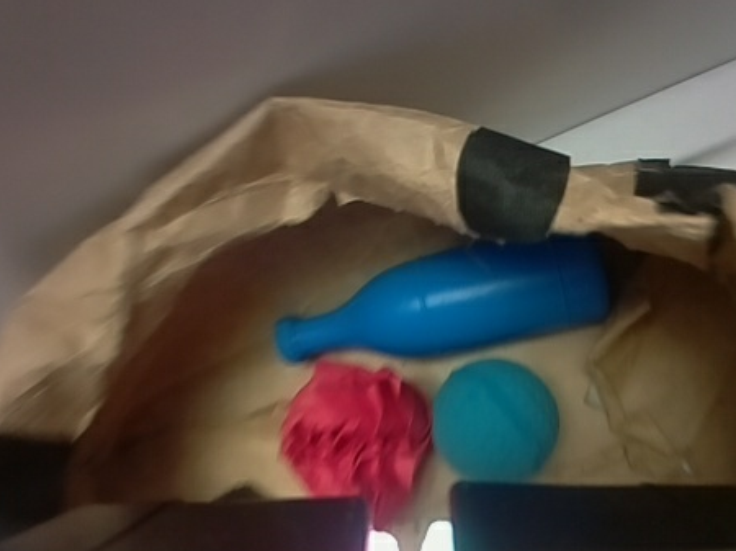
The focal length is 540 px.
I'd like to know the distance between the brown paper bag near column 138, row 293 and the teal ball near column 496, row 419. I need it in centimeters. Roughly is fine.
11 centimeters

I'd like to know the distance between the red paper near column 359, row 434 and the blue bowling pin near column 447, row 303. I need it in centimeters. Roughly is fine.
5 centimeters

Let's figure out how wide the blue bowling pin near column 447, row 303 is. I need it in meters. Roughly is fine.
0.03 meters

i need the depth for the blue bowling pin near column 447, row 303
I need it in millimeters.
170 millimeters

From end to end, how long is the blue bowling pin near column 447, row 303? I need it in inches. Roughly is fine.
4 inches

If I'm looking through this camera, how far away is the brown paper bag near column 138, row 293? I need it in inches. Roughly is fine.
5 inches

